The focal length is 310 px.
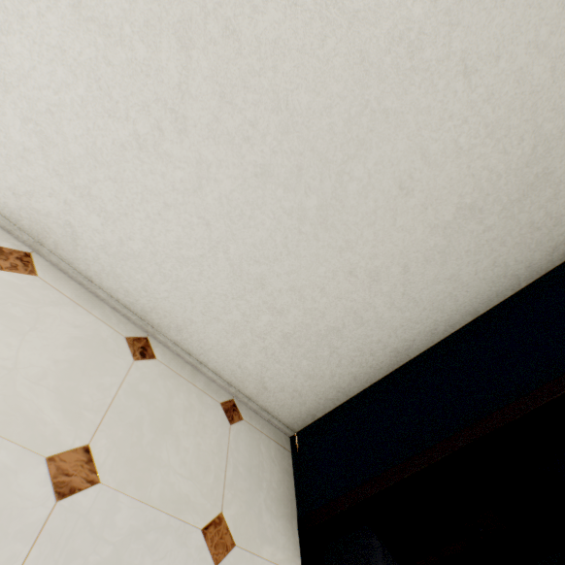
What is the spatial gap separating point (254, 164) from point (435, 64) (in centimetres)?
94

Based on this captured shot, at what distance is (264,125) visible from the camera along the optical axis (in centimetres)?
151

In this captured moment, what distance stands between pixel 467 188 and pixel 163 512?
2.18m

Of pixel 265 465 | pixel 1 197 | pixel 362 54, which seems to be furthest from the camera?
pixel 265 465

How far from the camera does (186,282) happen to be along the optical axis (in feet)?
6.05

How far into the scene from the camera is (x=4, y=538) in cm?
92

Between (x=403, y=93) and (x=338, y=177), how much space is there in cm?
47

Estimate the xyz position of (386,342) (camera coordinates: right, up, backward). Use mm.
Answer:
(725, -417, -2131)

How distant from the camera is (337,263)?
6.07 feet

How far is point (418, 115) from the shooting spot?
153cm

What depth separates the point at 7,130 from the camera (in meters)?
1.46

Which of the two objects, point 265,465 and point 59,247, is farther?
point 265,465

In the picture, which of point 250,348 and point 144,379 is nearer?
point 144,379

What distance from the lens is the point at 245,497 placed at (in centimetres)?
172

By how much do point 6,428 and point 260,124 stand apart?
5.24 feet

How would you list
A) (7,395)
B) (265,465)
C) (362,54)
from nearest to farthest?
(7,395) → (362,54) → (265,465)

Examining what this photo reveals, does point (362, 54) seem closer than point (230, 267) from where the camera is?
Yes

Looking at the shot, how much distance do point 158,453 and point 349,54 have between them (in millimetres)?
2055

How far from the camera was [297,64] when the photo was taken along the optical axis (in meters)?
1.42

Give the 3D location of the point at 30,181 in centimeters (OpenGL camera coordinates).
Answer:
(-124, 49, -156)

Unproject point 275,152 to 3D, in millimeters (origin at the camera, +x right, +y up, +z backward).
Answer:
(-35, 643, -1568)

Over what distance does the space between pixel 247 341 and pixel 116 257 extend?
0.92 meters

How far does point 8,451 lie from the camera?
3.48 feet
